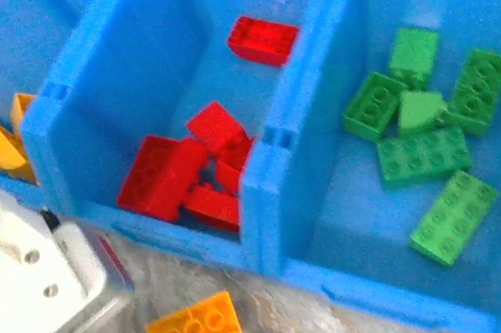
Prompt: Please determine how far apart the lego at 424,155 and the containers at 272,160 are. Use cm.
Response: ~13.6 cm

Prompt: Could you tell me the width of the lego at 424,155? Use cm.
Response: ~3.5 cm

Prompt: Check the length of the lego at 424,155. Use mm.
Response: ~64 mm

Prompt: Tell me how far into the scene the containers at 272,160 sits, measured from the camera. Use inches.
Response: ~9.3 in

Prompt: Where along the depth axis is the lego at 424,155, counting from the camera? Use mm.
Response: ~319 mm

